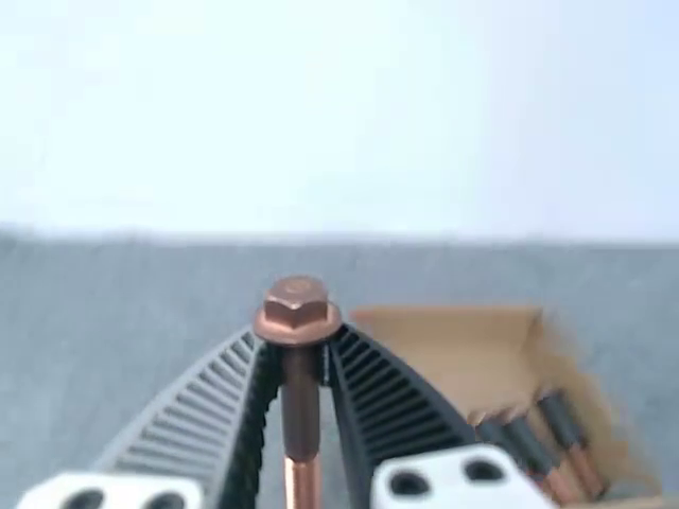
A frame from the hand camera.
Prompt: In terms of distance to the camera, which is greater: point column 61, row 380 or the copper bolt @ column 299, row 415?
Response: point column 61, row 380

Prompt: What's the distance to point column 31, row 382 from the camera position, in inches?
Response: approximately 11.9 inches

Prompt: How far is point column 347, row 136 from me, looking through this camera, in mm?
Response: approximately 423 millimeters

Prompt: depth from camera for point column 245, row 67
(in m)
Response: approximately 0.374 meters

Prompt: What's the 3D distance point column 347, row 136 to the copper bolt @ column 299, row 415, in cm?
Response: approximately 33.6 centimeters

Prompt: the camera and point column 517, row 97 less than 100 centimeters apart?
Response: yes

